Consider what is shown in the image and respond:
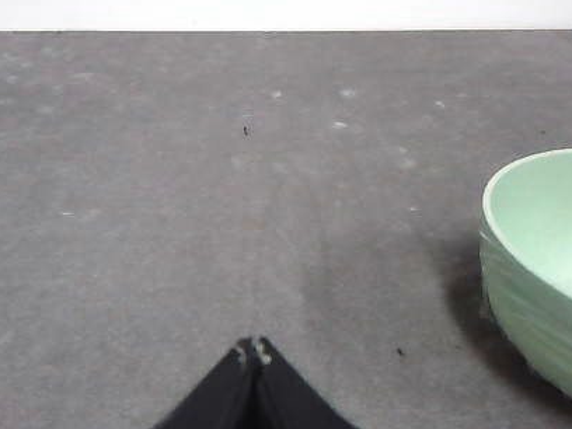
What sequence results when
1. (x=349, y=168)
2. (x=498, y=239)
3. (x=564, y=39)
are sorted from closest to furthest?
(x=498, y=239) < (x=349, y=168) < (x=564, y=39)

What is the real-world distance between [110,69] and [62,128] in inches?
5.54

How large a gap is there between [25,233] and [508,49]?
53.6cm

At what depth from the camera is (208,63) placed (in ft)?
2.105

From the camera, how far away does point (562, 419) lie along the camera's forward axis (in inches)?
10.66

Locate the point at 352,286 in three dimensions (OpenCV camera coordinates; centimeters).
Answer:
(3.6, 3.9, 34.2)

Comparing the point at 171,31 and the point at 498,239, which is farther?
the point at 171,31

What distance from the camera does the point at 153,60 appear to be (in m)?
0.647

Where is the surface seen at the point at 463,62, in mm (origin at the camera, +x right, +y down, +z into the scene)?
(177, -152, 654)

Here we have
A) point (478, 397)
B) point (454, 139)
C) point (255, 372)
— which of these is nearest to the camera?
point (255, 372)

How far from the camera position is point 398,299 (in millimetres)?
334

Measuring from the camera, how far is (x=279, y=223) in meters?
0.392

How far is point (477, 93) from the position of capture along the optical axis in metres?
0.586

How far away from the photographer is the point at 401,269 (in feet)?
1.171

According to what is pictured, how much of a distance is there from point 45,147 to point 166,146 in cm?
8.9

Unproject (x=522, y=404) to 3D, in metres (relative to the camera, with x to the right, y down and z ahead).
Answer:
(0.101, 0.082, 0.277)

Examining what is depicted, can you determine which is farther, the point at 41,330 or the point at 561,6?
the point at 561,6

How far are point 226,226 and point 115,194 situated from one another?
0.084 metres

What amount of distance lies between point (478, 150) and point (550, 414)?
253mm

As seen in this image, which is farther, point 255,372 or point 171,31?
point 171,31

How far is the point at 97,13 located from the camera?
72.2cm

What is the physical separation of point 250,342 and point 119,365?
0.176 metres

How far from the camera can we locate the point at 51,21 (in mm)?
721
